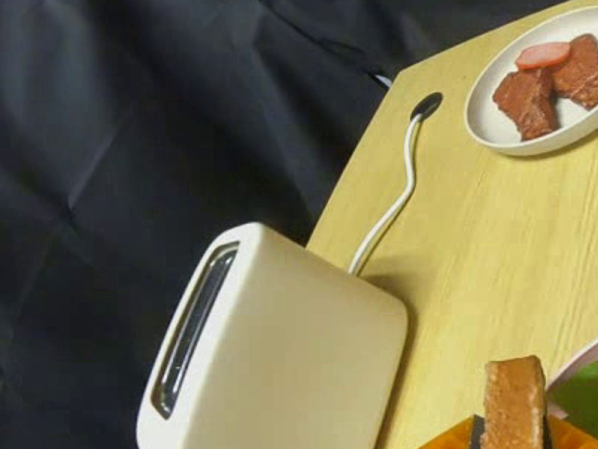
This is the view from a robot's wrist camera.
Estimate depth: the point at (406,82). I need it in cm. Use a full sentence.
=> The camera sees the point at (406,82) at a depth of 73.4 cm.
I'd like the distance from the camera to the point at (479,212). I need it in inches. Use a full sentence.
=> The z-distance from the camera to the point at (479,212) is 15.7 in.
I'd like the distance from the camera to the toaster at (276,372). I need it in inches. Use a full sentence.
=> The toaster at (276,372) lies at roughly 12.2 in from the camera.
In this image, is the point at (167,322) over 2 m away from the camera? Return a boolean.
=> False
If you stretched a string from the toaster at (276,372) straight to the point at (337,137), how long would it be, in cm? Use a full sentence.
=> A straight line from the toaster at (276,372) to the point at (337,137) would be 85.6 cm long.
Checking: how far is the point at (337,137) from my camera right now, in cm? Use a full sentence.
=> The estimated depth of the point at (337,137) from the camera is 109.4 cm.
